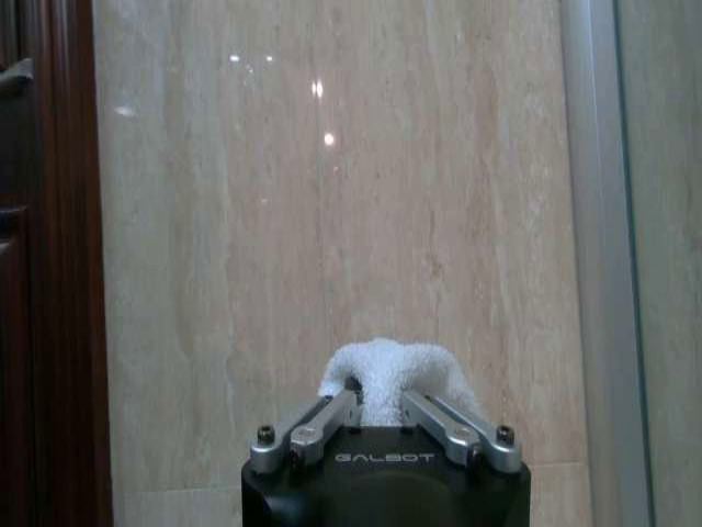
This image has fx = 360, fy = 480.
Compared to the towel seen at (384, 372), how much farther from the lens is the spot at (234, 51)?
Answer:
0.214 m
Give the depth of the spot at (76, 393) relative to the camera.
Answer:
0.369 m
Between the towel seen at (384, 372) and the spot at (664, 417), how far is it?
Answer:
0.362 m
